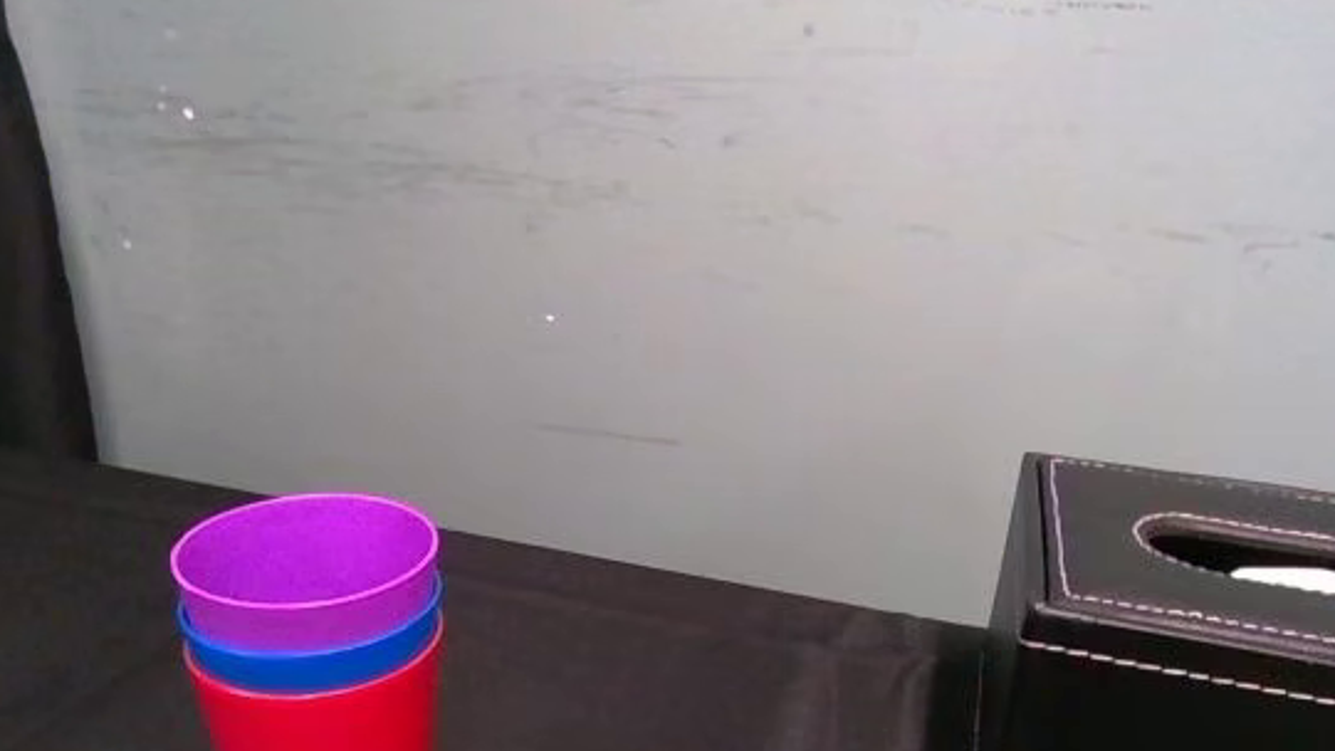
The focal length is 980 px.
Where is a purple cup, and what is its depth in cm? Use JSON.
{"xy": [290, 571], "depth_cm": 26.9}
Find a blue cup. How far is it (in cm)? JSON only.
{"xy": [339, 665], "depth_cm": 22.0}
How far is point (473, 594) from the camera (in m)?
0.436
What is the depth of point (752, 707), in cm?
36.4
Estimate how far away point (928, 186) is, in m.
0.634
